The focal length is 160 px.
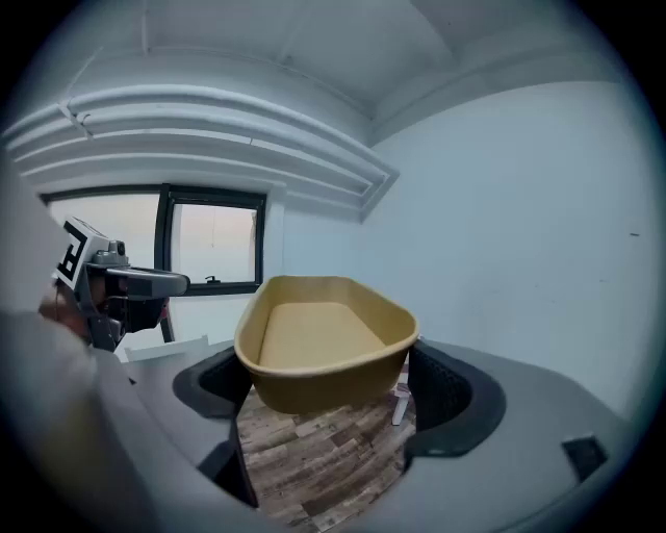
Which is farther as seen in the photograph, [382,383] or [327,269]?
[327,269]

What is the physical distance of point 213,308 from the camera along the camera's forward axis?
1162 mm

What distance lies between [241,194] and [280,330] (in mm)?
1535

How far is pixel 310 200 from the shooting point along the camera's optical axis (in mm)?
1430

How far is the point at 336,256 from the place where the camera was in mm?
1614

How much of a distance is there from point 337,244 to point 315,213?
1.249ft

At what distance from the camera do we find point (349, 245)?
1.706 m

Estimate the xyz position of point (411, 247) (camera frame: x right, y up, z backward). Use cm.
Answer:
(69.4, 14.3, -129.6)

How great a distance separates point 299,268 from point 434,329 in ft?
4.161

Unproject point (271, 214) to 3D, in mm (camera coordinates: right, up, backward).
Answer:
(-496, 391, -1189)

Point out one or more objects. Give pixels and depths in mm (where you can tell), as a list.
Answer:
- container (323, 349): 126 mm
- window (213, 242)

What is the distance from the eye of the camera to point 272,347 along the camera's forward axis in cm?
12.3

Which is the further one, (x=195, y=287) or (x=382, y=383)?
(x=195, y=287)

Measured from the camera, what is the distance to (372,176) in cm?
144.9

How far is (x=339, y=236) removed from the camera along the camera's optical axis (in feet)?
5.356

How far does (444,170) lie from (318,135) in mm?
1012

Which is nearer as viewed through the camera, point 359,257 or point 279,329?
point 279,329

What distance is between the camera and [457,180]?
93.4cm
